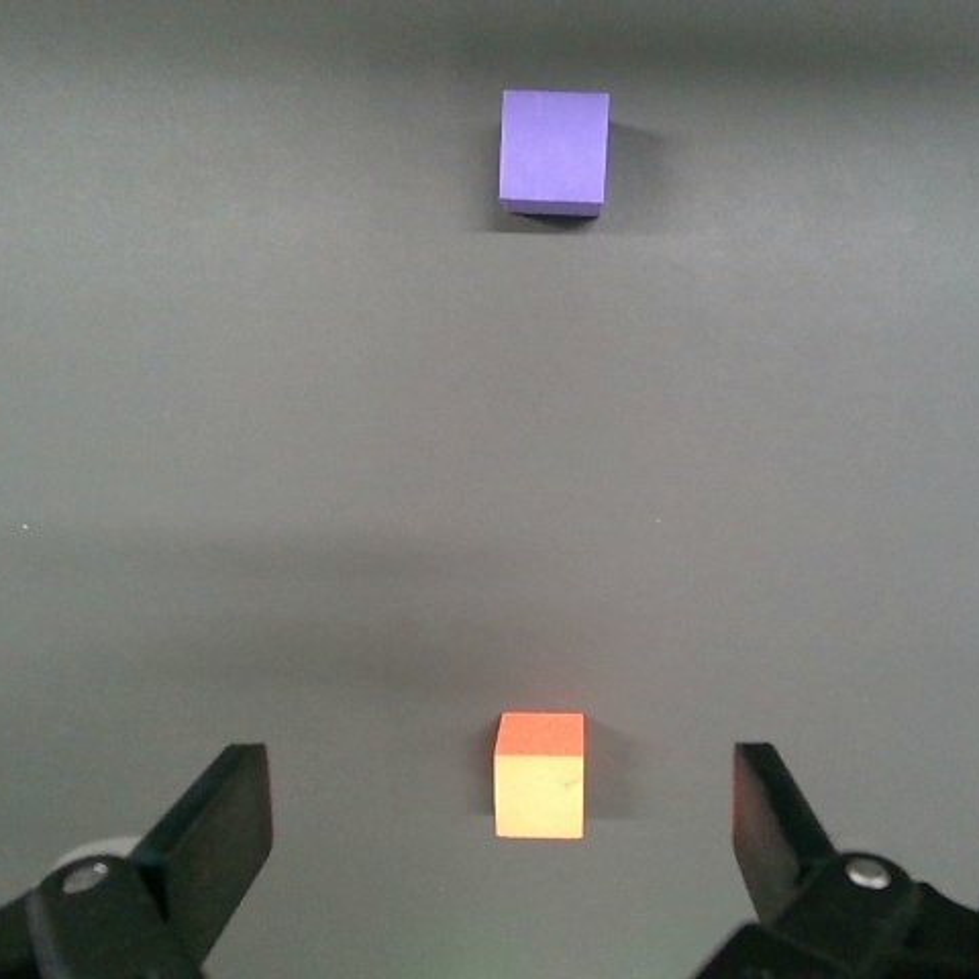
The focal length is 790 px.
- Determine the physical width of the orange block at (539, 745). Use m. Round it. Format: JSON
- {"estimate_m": 0.06}
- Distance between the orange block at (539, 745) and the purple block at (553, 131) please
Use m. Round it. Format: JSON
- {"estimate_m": 0.39}
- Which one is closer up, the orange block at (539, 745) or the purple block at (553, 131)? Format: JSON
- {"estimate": "purple block"}
